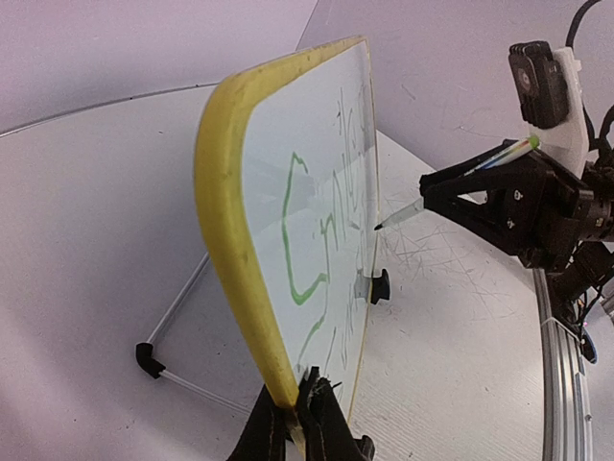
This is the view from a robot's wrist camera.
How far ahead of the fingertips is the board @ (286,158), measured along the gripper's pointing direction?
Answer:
12 millimeters
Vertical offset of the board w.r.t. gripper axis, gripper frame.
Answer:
69 millimeters up
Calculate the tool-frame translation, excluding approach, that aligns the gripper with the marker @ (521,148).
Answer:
149 millimeters right / 56 millimeters up
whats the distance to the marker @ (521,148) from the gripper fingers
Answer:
202 millimeters
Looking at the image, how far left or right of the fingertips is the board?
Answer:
3 millimeters left
